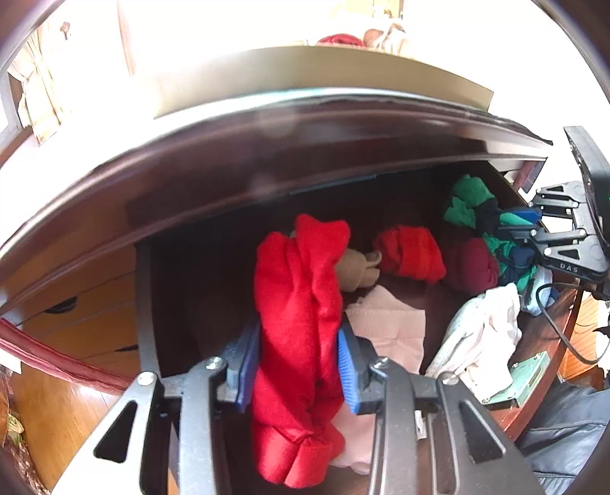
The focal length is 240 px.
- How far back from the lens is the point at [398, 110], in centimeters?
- 10.9 centimeters
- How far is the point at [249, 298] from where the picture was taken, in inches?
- 7.4 inches
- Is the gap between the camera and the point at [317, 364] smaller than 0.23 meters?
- yes
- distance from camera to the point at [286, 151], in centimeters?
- 11.3 centimeters
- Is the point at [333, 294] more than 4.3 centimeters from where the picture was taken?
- yes
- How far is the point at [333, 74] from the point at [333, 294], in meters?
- 0.125 meters
